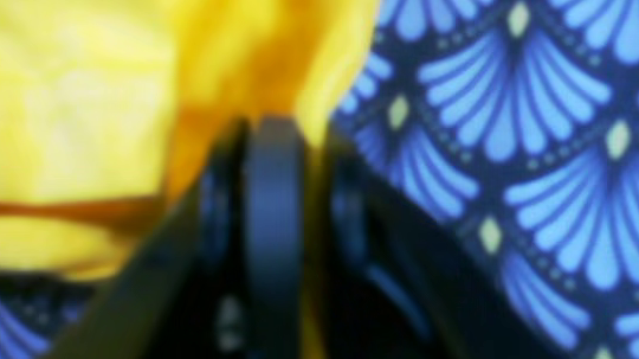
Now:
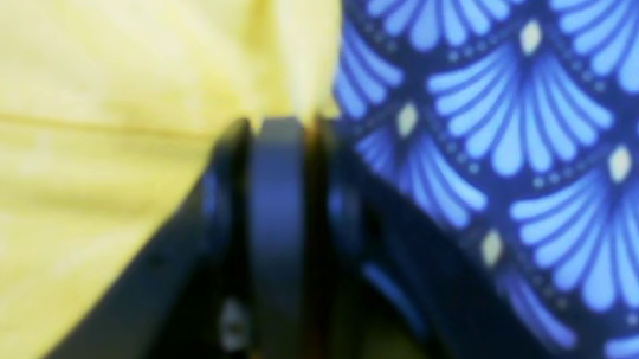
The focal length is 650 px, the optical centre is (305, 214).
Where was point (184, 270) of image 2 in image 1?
on the gripper
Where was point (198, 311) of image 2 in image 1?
on the gripper
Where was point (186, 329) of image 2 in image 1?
on the gripper
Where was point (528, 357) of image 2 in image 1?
on the gripper
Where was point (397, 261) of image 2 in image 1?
on the gripper
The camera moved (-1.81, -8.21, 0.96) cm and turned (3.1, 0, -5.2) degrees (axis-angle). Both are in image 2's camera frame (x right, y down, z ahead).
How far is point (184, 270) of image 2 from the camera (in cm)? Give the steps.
Match in image 1: it moves with the camera, so can't triangulate
Estimated depth ≈ 8.2 cm
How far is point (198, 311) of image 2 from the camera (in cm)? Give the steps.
Match in image 1: it moves with the camera, so can't triangulate
Estimated depth ≈ 8.4 cm
